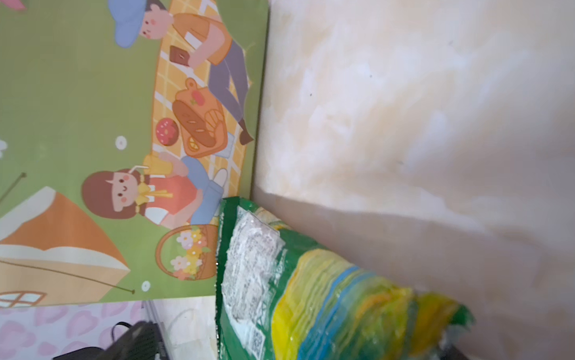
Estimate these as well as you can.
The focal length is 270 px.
Q: What's the depth to the green packet @ (312, 316)? [centimeters] Return JSON.
A: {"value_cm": 8.8}
Q: Need to know how much deeper pixel (277, 212) is than pixel (440, 292). [centimeters] Return JSON.
A: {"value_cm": 8.5}
Q: Please tell me the depth of pixel (280, 36) as seen from the camera. [centimeters] Return JSON.
A: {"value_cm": 17.9}
Q: how far away is pixel (508, 349) from pixel (138, 288)
[centimeters] Return JSON.
A: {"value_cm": 18.6}
Q: what depth is pixel (138, 288) at
[centimeters] Return JSON.
A: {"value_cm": 17.0}
Q: Would you say pixel (133, 188) is behind pixel (508, 349), depth-wise, from the camera's view? Return JSON.
A: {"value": true}
Q: how far the green packet @ (312, 316) from pixel (277, 212)
[centimeters] Return JSON.
A: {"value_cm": 8.8}
